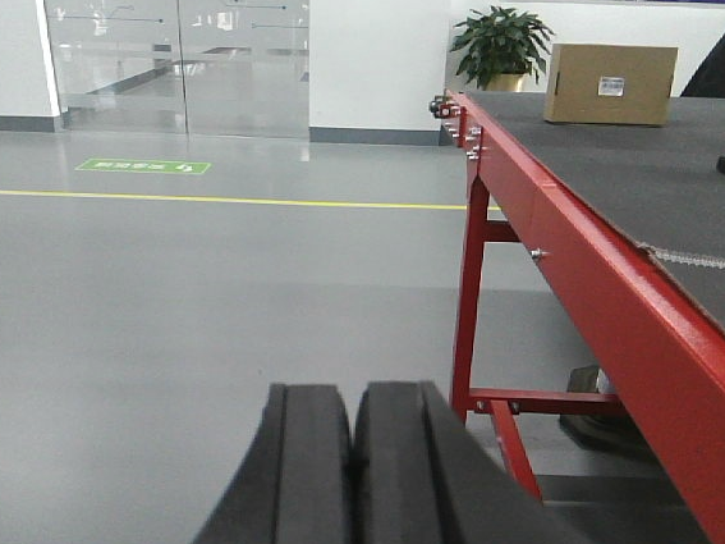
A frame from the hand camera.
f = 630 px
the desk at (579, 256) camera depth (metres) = 0.7
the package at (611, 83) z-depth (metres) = 1.3
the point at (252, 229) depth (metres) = 2.8
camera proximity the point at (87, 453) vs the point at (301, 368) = point at (87, 453)
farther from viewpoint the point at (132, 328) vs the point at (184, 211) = point at (184, 211)
